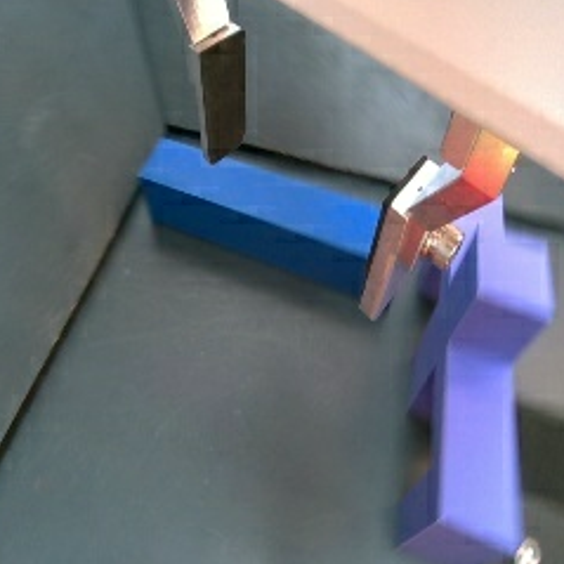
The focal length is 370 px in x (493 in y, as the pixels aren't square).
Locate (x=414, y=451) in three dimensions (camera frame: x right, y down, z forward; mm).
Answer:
(81, 78, 228)

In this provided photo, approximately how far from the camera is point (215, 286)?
278mm

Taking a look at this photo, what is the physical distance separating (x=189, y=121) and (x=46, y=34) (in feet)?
0.400

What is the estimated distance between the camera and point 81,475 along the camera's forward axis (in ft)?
0.705

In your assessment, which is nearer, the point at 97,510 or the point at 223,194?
the point at 97,510

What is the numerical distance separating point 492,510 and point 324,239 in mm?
148

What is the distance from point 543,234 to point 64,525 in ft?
1.246

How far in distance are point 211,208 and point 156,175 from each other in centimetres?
4.8

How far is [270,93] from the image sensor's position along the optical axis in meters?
0.331

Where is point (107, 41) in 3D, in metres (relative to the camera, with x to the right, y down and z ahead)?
(-0.150, -0.156, 0.310)

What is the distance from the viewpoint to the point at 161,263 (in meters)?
0.287

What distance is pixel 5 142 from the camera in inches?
9.36

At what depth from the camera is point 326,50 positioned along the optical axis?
1.045 feet

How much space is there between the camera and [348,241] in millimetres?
253

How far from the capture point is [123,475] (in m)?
0.216

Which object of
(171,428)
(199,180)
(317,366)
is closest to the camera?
(171,428)

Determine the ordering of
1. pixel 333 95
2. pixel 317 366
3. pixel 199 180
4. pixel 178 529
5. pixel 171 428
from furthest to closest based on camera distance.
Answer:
pixel 333 95, pixel 199 180, pixel 317 366, pixel 171 428, pixel 178 529

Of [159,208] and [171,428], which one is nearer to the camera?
[171,428]

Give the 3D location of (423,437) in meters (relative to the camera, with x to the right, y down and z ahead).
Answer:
(0.088, 0.073, 0.232)

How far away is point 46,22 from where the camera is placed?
270 mm

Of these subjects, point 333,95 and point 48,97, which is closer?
point 48,97

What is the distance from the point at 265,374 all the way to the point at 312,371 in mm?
32

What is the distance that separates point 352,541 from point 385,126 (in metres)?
0.242
